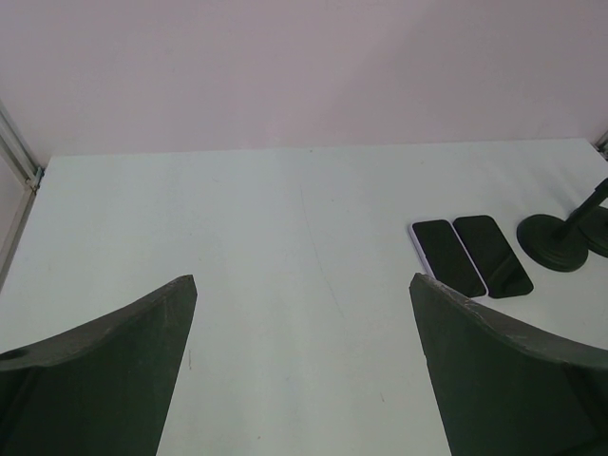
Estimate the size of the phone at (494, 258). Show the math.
Physical size ≈ 14.9 cm
Edge pixels: (473, 216), (514, 296)
Apparent size = √((514 - 473)² + (296 - 216)²) = 90 px
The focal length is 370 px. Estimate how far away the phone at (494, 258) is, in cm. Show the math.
Depth = focal length × physical size / apparent size = 370 × 14.9 / 90 = 61.3 cm
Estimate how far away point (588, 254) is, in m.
0.607
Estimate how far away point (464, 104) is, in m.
0.702
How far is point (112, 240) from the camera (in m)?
0.555
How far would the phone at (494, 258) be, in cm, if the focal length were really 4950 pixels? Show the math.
Depth = focal length × physical size / apparent size = 4950 × 14.9 / 90 = 819.5 cm
